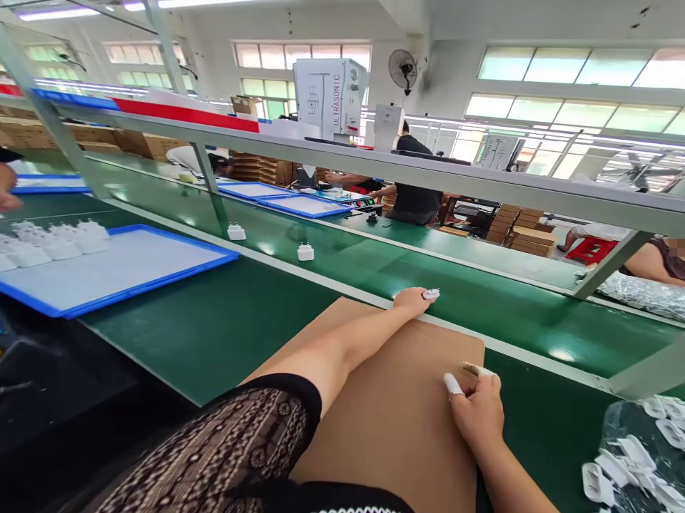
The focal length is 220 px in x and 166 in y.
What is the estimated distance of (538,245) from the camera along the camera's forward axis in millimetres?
2259

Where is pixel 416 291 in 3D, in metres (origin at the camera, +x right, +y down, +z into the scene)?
(0.184, 0.119, 0.537)

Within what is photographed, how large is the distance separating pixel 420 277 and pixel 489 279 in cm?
25.8

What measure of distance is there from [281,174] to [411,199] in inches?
172.63

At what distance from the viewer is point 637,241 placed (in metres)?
0.447

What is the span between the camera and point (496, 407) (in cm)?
27.3

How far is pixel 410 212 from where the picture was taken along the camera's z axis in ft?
4.251

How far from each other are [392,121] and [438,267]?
0.604m

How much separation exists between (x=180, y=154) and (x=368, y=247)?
2539mm

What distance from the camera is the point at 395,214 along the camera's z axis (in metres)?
1.352

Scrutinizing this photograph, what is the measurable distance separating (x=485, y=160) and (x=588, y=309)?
2.737 meters

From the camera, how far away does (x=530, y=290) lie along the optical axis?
631 millimetres

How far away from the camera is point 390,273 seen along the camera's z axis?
75.6cm

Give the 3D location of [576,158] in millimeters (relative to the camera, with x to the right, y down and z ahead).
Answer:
(4139, -2404, 3075)

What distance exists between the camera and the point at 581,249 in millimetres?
2370

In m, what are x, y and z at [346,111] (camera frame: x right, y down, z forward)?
(0.035, -1.081, 1.315)

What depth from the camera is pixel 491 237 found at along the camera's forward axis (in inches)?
109.27
